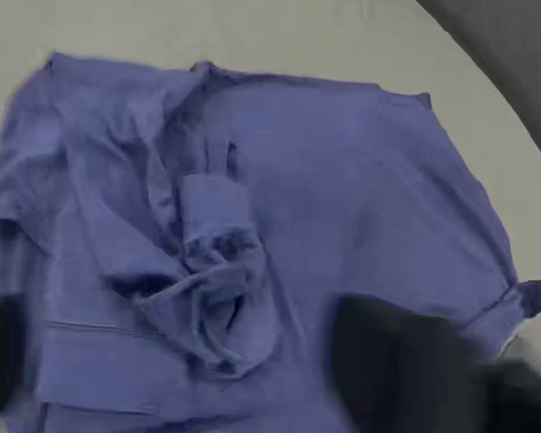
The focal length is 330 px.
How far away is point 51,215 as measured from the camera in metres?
0.189

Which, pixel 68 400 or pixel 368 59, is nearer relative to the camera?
pixel 68 400

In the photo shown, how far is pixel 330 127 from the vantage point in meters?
0.360

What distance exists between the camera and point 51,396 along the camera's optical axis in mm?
145

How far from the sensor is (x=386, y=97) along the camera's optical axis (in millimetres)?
451

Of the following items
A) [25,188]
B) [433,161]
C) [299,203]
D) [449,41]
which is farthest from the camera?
[449,41]

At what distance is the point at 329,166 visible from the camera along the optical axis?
32.7 centimetres

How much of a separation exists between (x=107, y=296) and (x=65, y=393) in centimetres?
6.6

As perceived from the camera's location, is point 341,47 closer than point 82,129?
No

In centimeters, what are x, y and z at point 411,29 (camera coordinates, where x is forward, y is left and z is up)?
(71.6, -39.2, 43.5)

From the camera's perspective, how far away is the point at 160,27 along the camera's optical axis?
33.0 cm

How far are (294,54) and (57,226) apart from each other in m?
0.365

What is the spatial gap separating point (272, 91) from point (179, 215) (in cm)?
19.6

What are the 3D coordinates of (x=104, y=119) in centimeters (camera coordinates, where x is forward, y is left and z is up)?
(22.5, 12.9, 7.4)

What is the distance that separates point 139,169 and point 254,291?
0.121m

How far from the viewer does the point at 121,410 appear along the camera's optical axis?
16.1 cm

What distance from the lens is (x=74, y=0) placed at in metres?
0.292

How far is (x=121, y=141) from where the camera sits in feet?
0.732

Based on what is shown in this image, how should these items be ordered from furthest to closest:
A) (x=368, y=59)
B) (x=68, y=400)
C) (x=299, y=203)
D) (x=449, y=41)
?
(x=449, y=41) → (x=368, y=59) → (x=299, y=203) → (x=68, y=400)

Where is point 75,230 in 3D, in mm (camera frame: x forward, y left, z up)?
(189, 124, -14)

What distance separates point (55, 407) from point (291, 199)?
23.6 cm

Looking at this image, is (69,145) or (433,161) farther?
(433,161)

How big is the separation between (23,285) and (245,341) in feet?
0.483
